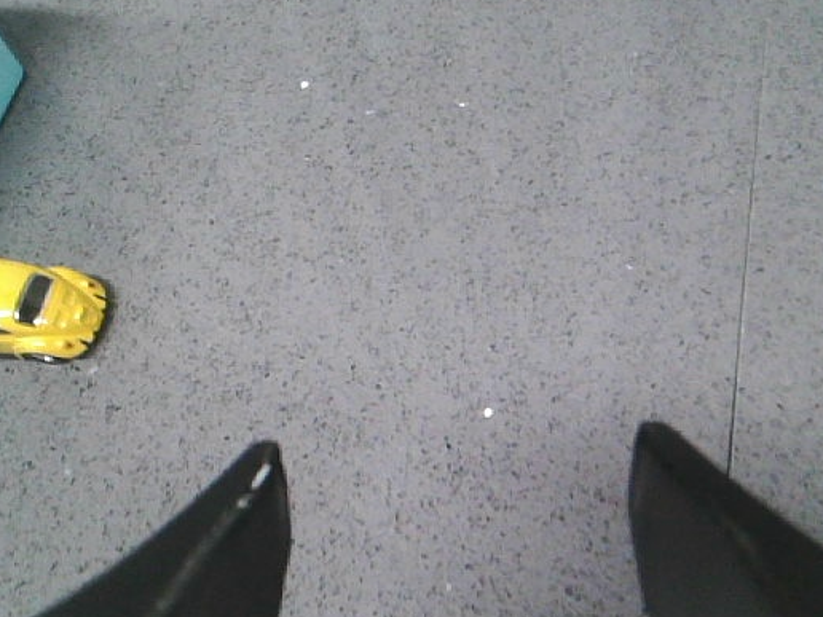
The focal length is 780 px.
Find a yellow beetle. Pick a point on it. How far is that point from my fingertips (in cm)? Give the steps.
Where the fingertips would meet: pixel (471, 492), depth ≈ 11.7 cm
Yellow beetle: pixel (7, 306), depth ≈ 37.2 cm
Forward = object depth − fingertip depth = 37.2 − 11.7 = 25.5 cm
Right of the fingertips ≈ -21.1 cm
Down from the fingertips ≈ -1.8 cm
Total distance = √(forward² + right² + down²) = √(25.5² + (-21.1)² + (-1.8)²) = 33.1 cm
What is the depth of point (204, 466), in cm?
36.2
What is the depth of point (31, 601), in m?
0.345
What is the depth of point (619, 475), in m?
0.337
